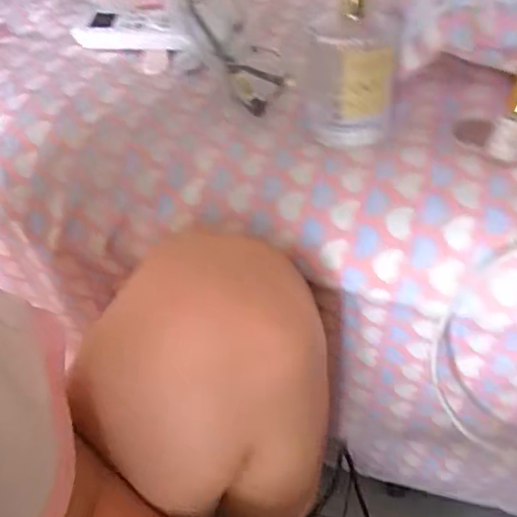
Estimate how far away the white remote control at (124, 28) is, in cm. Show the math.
Opposite edges: (70, 34), (188, 36)
Actual size across the line of sight ≈ 9.3 cm
Size in the image = √((188 − 70)² + (36 − 34)²) = 118 px
Focal length ≈ 490 px
Depth = focal length × actual size / size in the image = 490 × 9.3 / 118 = 38.6 cm
